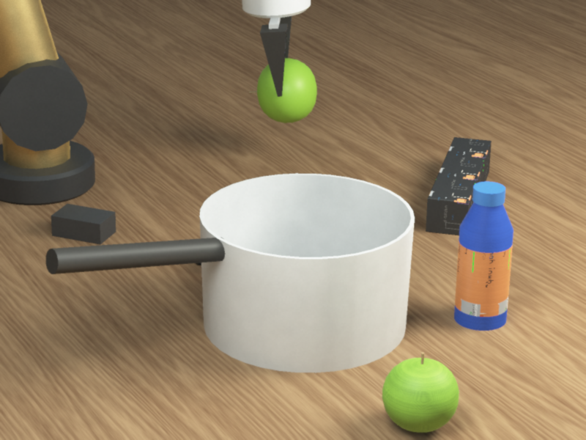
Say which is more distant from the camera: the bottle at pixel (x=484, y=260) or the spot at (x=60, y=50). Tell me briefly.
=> The spot at (x=60, y=50) sits farther back.
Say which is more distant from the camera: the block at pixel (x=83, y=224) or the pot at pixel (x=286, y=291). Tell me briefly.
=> The block sits farther back.
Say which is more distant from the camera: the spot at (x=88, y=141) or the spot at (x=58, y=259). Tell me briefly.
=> The spot at (x=88, y=141) sits farther back.
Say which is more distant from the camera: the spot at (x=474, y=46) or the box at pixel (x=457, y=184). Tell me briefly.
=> The spot at (x=474, y=46) sits farther back.
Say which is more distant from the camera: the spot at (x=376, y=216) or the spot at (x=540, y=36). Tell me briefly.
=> The spot at (x=540, y=36) sits farther back.
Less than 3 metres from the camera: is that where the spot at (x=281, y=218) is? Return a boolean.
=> true
